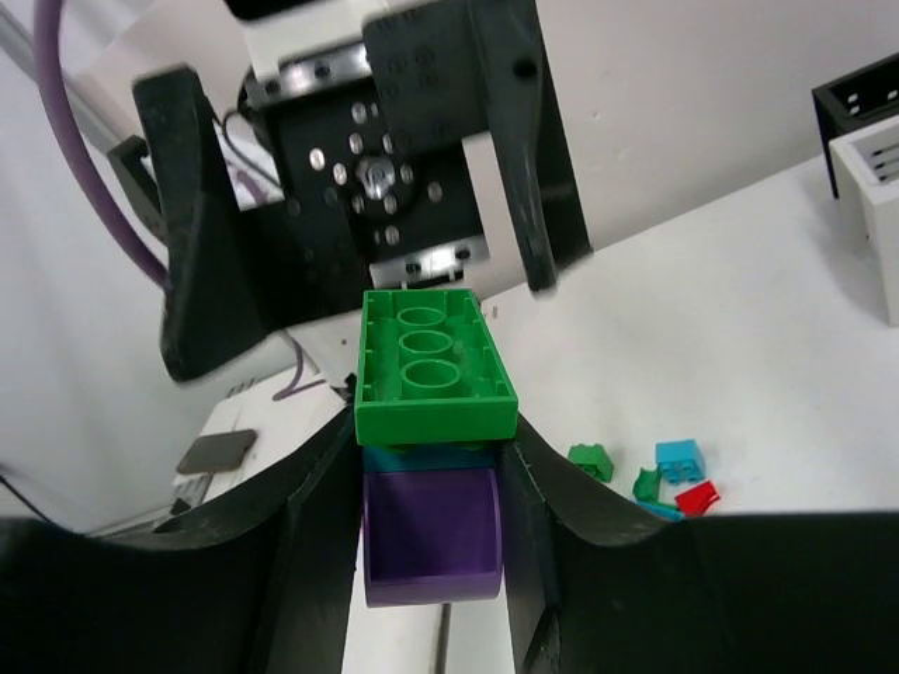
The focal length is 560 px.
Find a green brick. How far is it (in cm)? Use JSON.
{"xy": [592, 457], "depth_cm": 49.7}
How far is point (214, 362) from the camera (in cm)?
15.9
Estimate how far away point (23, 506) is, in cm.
156.4
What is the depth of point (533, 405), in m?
0.633
